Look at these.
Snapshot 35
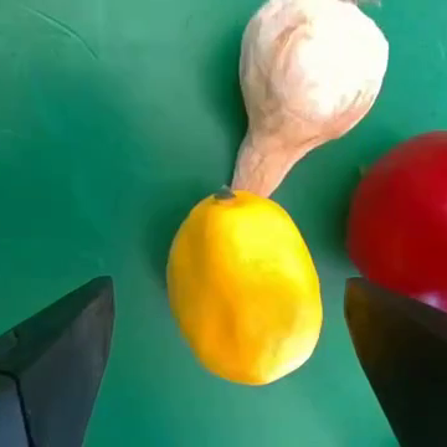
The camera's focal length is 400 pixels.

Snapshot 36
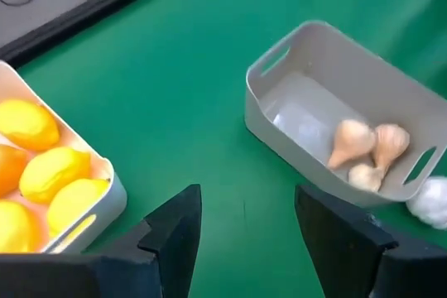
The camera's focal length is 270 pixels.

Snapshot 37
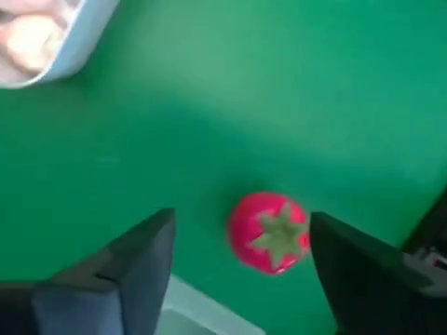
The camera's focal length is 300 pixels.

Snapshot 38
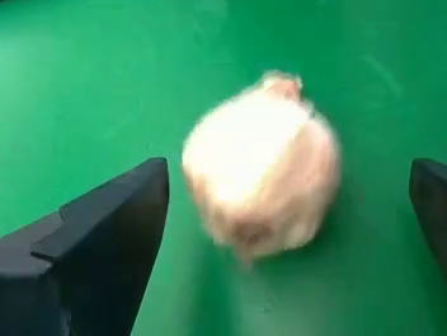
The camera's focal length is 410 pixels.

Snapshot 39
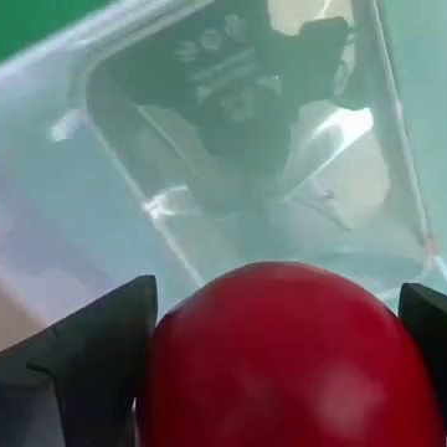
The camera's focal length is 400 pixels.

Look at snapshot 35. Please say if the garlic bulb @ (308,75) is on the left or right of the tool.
right
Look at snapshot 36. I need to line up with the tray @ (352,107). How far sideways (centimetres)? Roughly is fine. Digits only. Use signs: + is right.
+17
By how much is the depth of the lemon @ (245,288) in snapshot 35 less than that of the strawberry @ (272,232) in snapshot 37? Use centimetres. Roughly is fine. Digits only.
12
